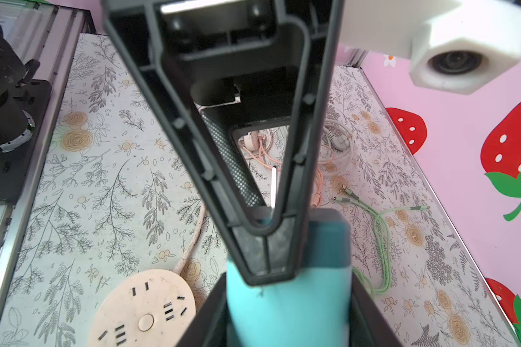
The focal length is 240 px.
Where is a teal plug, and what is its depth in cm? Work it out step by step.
Location: (283, 323)
Endpoints: (227, 288), (350, 288)
Apparent size = 350 - 227 = 123 px
Actual size: about 4.0 cm
Depth = focal length * actual size / apparent size = 240 * 4.0 / 123 = 7.8 cm
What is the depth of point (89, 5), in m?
0.51
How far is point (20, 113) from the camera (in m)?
0.32
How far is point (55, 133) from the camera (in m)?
0.36
